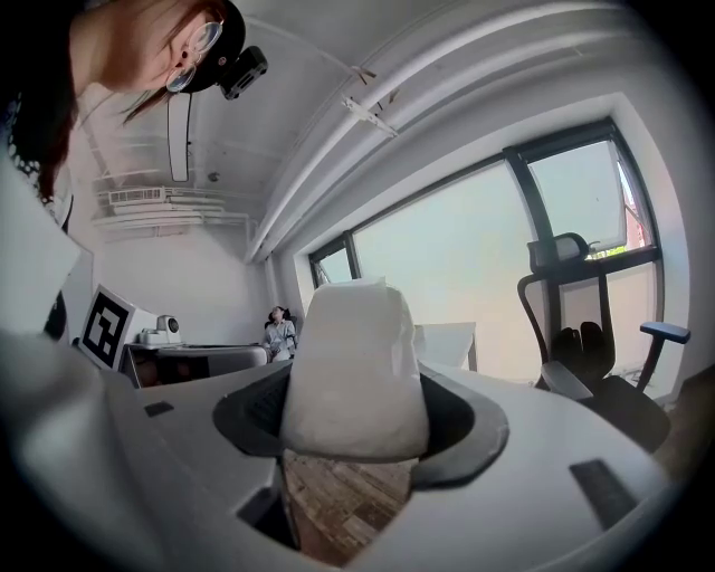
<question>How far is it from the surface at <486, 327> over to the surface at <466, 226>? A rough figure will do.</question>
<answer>776mm</answer>
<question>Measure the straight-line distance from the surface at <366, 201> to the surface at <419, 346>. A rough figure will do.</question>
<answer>1101mm</answer>
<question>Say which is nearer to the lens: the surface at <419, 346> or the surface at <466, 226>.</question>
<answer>the surface at <419, 346></answer>
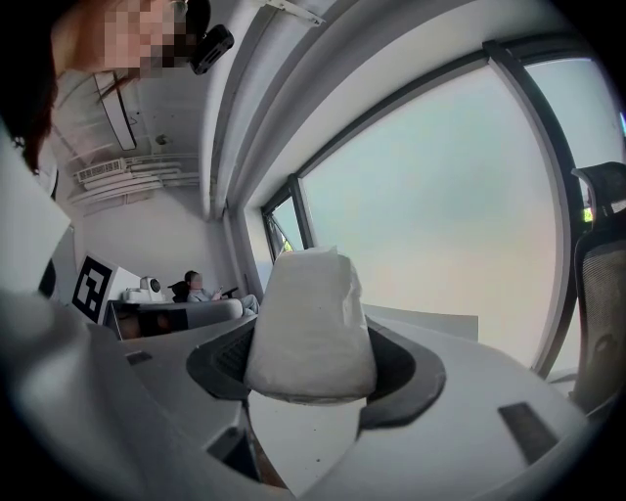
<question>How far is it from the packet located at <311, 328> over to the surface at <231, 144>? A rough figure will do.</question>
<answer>1270mm</answer>
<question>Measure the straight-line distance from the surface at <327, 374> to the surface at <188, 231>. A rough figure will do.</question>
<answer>3061mm</answer>
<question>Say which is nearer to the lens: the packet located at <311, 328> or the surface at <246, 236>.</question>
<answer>the packet located at <311, 328></answer>
